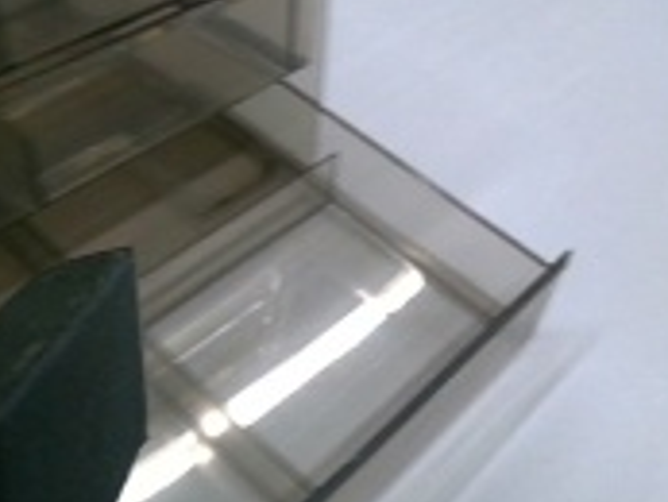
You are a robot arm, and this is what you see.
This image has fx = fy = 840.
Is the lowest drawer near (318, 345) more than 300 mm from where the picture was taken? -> no
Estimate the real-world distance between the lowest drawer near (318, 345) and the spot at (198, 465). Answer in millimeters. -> Around 41 mm, point to point.
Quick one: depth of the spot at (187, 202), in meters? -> Around 0.232 m.
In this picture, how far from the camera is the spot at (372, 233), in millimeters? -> Its depth is about 228 mm.
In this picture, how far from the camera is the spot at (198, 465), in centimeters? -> 18.0 cm from the camera.
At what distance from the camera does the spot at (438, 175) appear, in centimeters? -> Depth: 25.1 cm.
